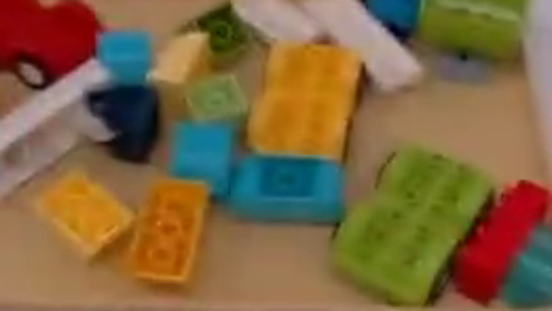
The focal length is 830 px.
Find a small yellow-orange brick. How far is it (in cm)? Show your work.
Position in the image: (85, 212)
Opposite edges: (61, 238), (106, 190)
Apparent size = √((106 − 61)² + (238 − 190)²) = 66 px
Actual size ≈ 3.6 cm
Depth = focal length × actual size / apparent size = 830 × 3.6 / 66 = 45.3 cm
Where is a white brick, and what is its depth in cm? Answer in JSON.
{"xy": [39, 132], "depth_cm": 47.2}
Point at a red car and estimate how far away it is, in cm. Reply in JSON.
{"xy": [22, 32], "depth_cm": 52.3}
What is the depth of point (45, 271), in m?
0.45
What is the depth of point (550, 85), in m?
0.54
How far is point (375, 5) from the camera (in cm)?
54.9
